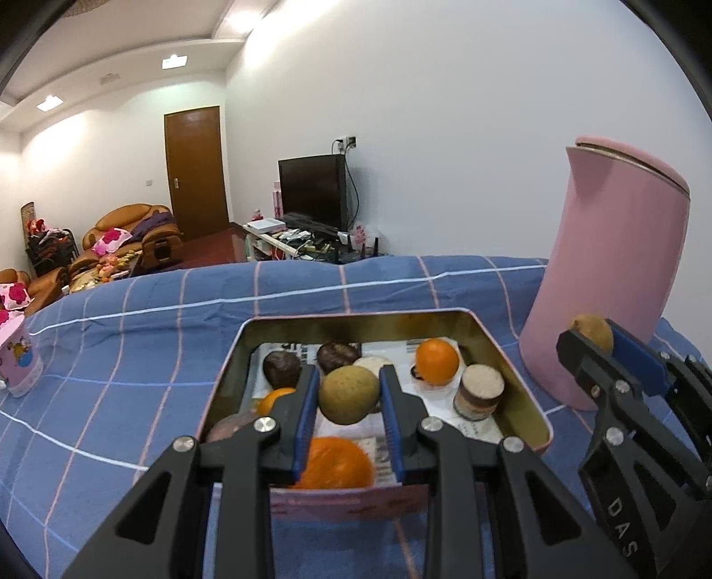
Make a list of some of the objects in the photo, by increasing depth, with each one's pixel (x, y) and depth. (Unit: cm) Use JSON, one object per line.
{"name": "orange fruit", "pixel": [333, 462], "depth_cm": 12.0}
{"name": "rectangular metal tray", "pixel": [518, 413], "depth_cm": 14.5}
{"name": "small cylindrical jar", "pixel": [479, 393], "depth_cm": 16.2}
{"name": "dark brown round fruit", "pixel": [281, 369], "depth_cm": 18.6}
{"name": "white round object", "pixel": [374, 364], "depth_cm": 19.2}
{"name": "orange fruit", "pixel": [437, 361], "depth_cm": 19.9}
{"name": "dark brown round fruit", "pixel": [331, 356], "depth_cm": 20.4}
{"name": "black television", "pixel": [313, 188], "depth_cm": 156.9}
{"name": "brown leather sofa", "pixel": [163, 245], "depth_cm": 253.6}
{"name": "brown wooden door", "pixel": [193, 147], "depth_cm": 309.2}

